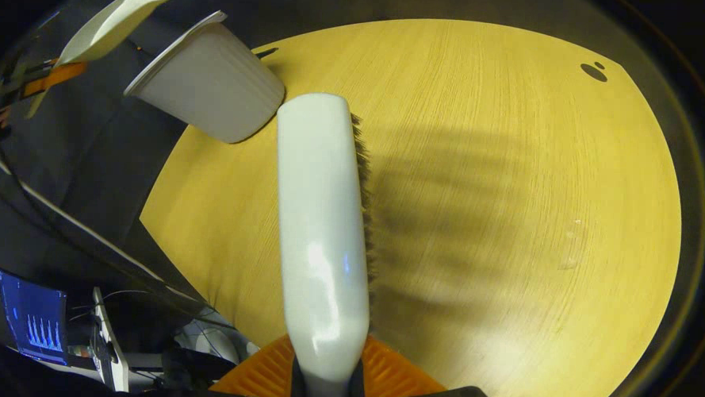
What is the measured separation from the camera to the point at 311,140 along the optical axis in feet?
0.368

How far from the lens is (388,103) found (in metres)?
0.344

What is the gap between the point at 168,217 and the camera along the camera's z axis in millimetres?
476

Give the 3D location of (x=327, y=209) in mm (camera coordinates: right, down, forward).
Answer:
(-10, 5, 102)

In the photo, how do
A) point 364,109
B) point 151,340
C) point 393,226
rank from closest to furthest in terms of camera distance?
1. point 393,226
2. point 364,109
3. point 151,340

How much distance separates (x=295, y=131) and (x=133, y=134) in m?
0.993

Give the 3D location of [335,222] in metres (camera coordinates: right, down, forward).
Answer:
(-0.007, 0.011, 0.102)

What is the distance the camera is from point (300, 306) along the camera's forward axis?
0.093 meters

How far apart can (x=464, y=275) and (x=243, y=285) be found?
283 mm

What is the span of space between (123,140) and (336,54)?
84.1 cm

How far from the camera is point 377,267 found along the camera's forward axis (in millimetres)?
253

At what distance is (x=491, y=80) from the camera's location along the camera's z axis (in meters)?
0.294

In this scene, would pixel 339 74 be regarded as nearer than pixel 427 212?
No

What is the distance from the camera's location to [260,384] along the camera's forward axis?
0.228 ft

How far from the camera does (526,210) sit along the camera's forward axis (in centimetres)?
21.4

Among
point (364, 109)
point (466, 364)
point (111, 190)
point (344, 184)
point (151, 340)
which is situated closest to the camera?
point (344, 184)

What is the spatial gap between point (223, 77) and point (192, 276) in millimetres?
386

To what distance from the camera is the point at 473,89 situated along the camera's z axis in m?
0.300

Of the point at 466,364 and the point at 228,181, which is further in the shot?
the point at 228,181

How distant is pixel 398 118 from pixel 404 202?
13.9cm

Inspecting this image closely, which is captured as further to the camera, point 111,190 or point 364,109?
point 111,190

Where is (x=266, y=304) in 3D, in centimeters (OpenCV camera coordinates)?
(-10.9, 15.3, 28.4)

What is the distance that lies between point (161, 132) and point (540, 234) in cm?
112.3
